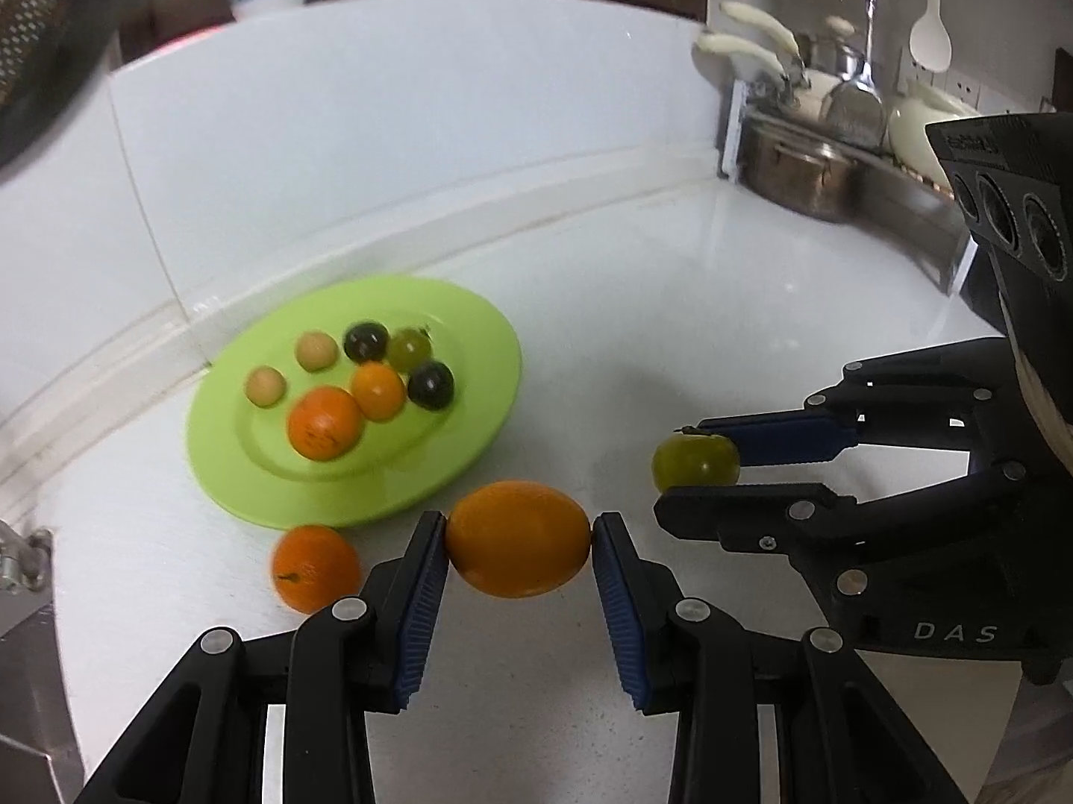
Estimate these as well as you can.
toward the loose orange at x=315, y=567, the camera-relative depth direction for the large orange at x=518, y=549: farther
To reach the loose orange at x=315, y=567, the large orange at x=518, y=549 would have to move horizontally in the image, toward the left.
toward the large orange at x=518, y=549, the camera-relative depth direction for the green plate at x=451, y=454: closer
